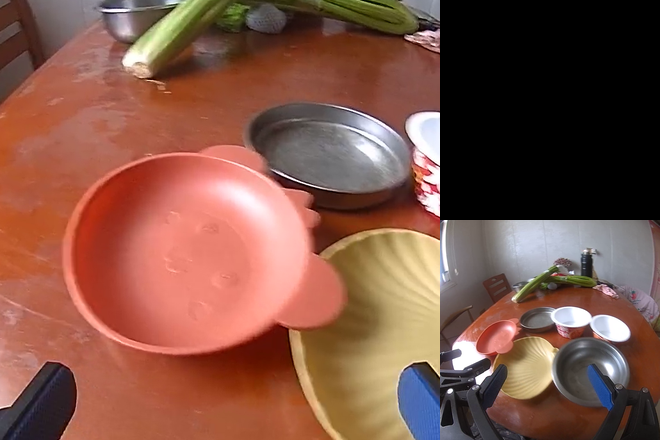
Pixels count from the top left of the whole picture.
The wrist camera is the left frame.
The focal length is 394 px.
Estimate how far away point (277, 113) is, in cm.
34.0
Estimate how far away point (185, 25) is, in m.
0.407
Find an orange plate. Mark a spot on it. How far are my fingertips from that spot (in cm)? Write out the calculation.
Where the fingertips would meet: at (239, 355), depth ~ 13.1 cm
Orange plate: at (181, 254), depth ~ 23.6 cm
Ahead = object depth - fingertip depth = 23.6 - 13.1 = 10.5 cm
Right of the fingertips ~ -3.5 cm
Down from the fingertips ~ -3.4 cm
Total distance = sqrt(ahead**2 + right**2 + down**2) = sqrt(10.5**2 + (-3.5)**2 + (-3.4)**2) = 11.6 cm
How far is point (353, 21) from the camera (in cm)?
60.5
